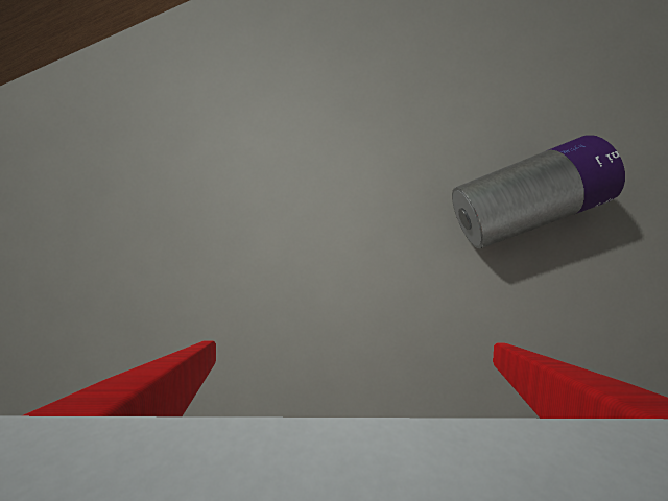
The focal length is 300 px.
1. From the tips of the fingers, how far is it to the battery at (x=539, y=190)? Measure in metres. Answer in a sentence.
The gap is 0.104 metres.
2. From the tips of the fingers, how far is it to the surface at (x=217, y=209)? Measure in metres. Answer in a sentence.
The gap is 0.146 metres.
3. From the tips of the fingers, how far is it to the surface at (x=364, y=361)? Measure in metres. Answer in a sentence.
The gap is 0.057 metres.
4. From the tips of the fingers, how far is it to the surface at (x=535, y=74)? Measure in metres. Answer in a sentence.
The gap is 0.188 metres.
